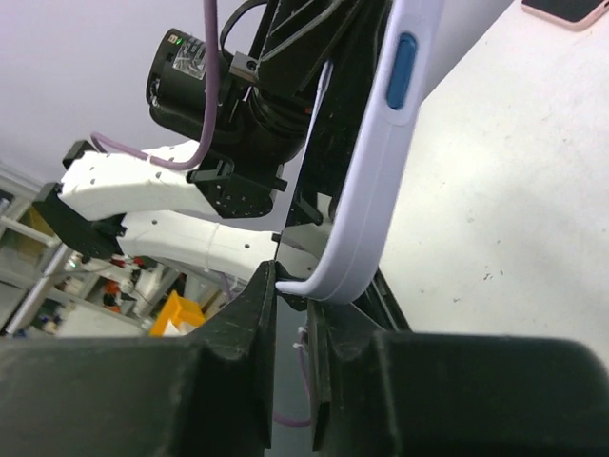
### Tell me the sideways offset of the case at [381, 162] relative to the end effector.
right by 0.020 m

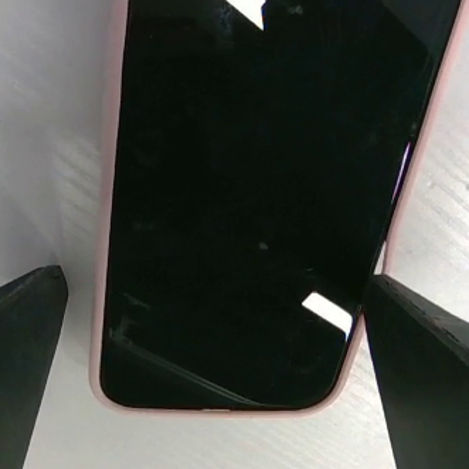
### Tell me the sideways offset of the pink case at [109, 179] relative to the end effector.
left by 0.024 m

